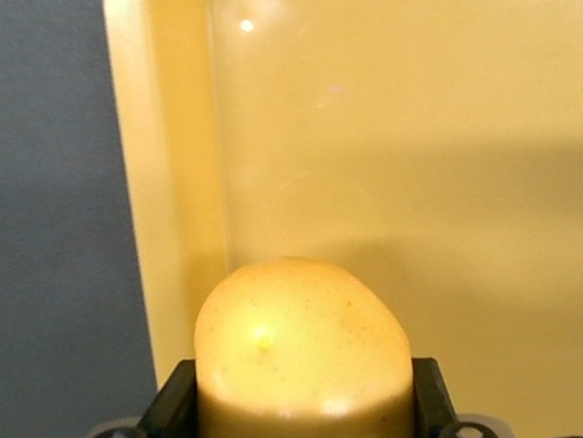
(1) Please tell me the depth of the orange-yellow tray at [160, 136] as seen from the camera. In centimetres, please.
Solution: Estimated at 18.2 centimetres.
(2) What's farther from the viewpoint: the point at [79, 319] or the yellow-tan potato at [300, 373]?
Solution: It's the point at [79, 319].
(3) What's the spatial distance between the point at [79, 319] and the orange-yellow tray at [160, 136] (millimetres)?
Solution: 94 millimetres
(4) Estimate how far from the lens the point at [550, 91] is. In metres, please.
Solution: Roughly 0.189 metres from the viewpoint.
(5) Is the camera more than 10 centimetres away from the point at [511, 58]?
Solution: yes
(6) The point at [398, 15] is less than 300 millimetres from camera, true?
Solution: yes
